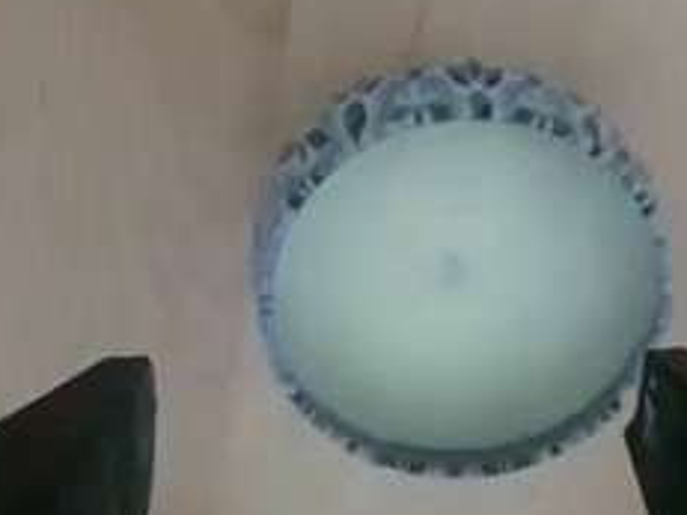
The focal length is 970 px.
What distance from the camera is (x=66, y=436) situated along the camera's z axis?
3.18 inches

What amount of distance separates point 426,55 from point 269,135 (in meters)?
0.029

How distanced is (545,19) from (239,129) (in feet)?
0.172

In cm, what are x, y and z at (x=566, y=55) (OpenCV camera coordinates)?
(3.6, -3.3, 15.7)

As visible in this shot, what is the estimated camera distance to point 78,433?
0.265 feet

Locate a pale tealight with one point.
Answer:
(462,266)

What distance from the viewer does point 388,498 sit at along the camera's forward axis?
193 millimetres

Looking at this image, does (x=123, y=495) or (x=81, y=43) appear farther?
(x=81, y=43)

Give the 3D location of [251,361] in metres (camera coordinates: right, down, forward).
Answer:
(-0.017, 0.019, 0.180)

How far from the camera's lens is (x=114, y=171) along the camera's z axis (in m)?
0.164

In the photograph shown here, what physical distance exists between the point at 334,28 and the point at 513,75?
2.9 centimetres

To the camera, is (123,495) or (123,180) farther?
(123,180)

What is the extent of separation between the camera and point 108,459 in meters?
0.085

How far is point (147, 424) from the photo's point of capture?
10.0 cm

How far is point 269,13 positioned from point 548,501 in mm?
109

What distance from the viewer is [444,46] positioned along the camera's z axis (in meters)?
0.156

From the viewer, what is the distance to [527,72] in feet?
0.516
